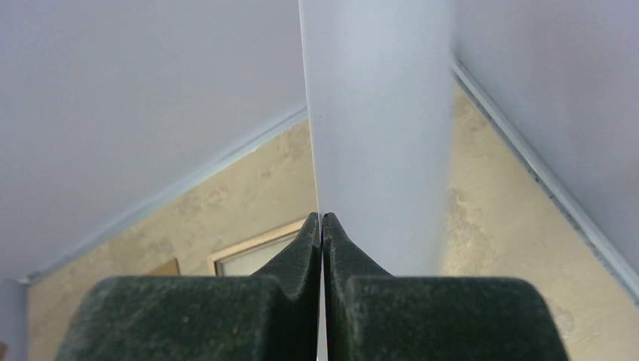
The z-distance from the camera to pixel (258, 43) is 52.3 cm.
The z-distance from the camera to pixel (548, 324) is 3.2 cm.
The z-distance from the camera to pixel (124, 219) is 76.1 cm.
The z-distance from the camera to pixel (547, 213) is 49.1 cm.
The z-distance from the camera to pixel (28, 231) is 68.4 cm.
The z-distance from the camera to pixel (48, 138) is 52.0 cm.
